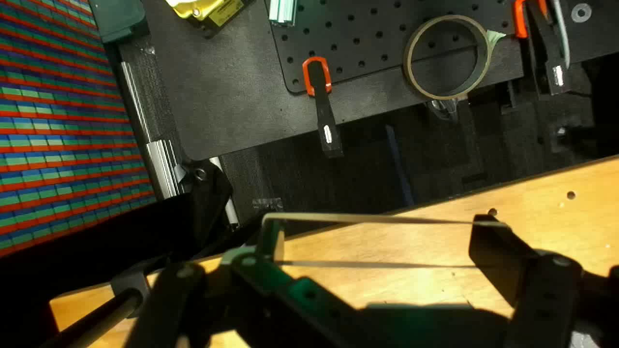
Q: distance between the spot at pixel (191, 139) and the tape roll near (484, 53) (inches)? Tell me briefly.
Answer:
Roughly 13.6 inches in a straight line.
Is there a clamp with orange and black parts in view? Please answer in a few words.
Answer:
Yes, there is.
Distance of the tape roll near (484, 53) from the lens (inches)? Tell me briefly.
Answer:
I'd estimate 14.6 inches.
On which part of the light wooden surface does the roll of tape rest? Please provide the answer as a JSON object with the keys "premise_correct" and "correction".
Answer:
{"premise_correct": false, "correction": "The roll of tape is not on the light wooden surface; it is at the edge of the dark work surface."}
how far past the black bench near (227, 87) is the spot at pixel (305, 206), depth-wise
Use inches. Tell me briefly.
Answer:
About 36.9 inches further away.
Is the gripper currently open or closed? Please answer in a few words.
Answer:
The gripper is open.
